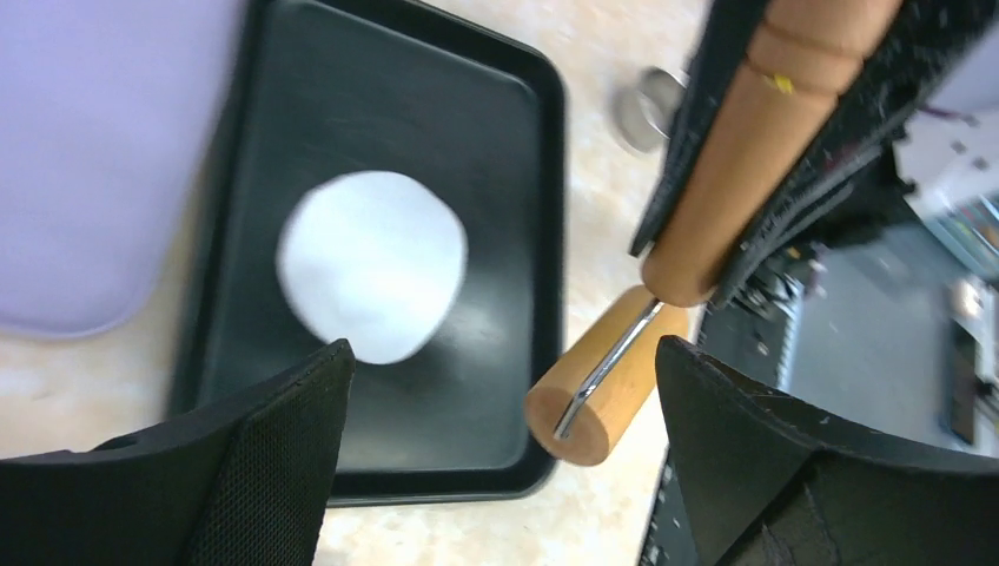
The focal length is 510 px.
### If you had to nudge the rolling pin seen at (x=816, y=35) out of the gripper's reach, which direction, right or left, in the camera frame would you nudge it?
right

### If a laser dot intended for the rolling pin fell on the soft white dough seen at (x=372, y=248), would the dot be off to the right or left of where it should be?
left

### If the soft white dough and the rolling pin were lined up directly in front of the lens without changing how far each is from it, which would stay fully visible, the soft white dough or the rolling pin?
the rolling pin

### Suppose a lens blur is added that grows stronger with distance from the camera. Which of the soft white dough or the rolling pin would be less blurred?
the rolling pin

